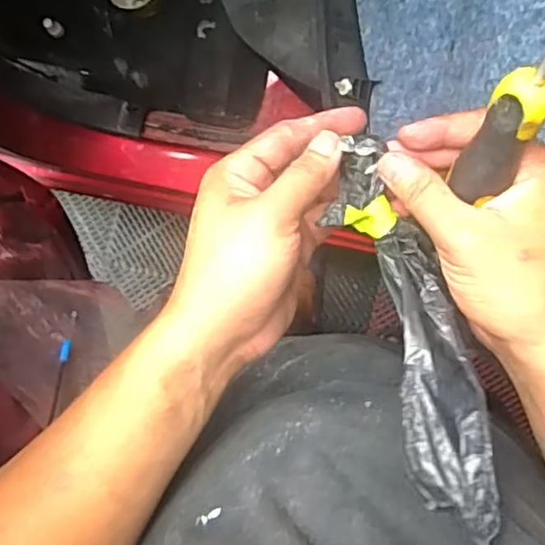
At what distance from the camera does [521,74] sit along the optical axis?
27.9 centimetres

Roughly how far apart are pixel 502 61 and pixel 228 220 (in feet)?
1.18

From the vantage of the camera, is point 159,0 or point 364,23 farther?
point 159,0

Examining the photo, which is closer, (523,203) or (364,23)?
(523,203)

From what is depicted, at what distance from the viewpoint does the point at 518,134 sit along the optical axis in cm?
28.9

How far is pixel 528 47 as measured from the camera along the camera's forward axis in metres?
0.54

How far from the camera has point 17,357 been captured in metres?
0.65

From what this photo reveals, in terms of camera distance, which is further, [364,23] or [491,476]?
[364,23]

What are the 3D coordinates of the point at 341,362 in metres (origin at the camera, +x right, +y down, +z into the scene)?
(0.059, 0.077, 0.540)

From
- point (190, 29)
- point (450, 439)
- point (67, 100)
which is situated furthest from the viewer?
point (190, 29)

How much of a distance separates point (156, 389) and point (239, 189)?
11.5cm

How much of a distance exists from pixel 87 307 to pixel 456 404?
0.51 metres

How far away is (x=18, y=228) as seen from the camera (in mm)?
860

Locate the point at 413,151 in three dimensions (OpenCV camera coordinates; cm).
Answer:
(7.9, -6.7, 35.4)

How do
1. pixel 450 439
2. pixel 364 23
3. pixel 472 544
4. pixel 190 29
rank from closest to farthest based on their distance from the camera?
pixel 472 544 → pixel 450 439 → pixel 364 23 → pixel 190 29

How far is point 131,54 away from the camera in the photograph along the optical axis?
1.17 m

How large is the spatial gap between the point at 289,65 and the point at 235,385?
0.42 meters

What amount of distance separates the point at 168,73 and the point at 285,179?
0.92 meters

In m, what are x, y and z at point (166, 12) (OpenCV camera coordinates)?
(-0.194, -0.473, 1.154)

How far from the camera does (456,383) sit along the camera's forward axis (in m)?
0.32

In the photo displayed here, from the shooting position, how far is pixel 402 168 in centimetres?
34.1

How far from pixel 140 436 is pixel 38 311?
0.38 metres

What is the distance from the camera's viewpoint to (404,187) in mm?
342
